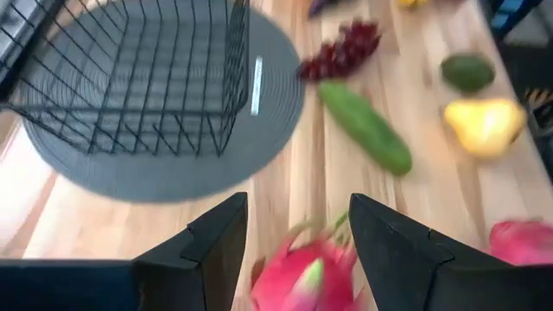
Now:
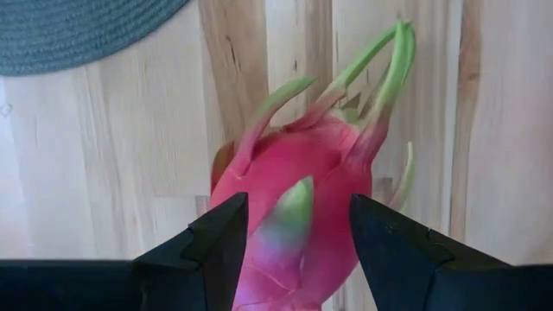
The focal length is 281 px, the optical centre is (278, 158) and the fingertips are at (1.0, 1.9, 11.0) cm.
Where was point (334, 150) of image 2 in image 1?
[331, 258]
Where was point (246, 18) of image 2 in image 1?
[279, 189]
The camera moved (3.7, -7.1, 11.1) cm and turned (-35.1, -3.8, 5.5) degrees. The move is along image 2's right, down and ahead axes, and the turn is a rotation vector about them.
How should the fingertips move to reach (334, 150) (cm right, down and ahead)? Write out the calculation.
Match in image 1: (331, 258)
Lens distortion: small
With the camera's turn undone = (331, 258) rotated by (35.1, 3.8, -5.5) degrees = (351, 74)
Disparity in y = 74 - 150 = -76 px
Pixels from centre = 74 - 158 = -84 px
Depth = (focal length * move down - pixels from centre * move ahead) / disparity = (281 * (-7.1) - (-84) * 11.1) / (-76) = (-1995.1 - (-932.4)) / (-76) = -1062.7 / (-76) = 14.0 cm
Right of the camera = (x - centre x) * depth / focal length = (334 - 278) * 14.0 / 281 = 2.8 cm
Down from the camera = (y - centre y) * depth / focal length = (150 - 158) * 14.0 / 281 = -0.4 cm
Offset = (right, down, depth) - fingertips = (2.8, -0.4, 14.0) - (1.0, 1.9, 11.0) = (1.8, -2.3, 3.0) cm
Is that point where the fingertips would close? no
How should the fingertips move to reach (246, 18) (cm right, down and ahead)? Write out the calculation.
Match in image 1: (279, 189)
Lens distortion: small
With the camera's turn undone = (279, 189) rotated by (35.1, 3.8, -5.5) degrees = (294, 2)
Disparity in x = 294 - 246 = 48 px
Pixels from centre = 294 - 278 = 16 px
Depth = (focal length * move right - pixels from centre * move ahead) / disparity = (281 * 3.7 - 16 * 11.1) / 48 = (1039.7 - 177.6) / 48 = 862.1 / 48 = 18.0 cm
Right of the camera = (x - centre x) * depth / focal length = (246 - 278) * 18.0 / 281 = -2.0 cm
Down from the camera = (y - centre y) * depth / focal length = (18 - 158) * 18.0 / 281 = -9.0 cm
Offset = (right, down, depth) - fingertips = (-2.0, -9.0, 18.0) - (1.0, 1.9, 11.0) = (-3.0, -10.9, 7.0) cm
Is that point where the fingertips would close? no
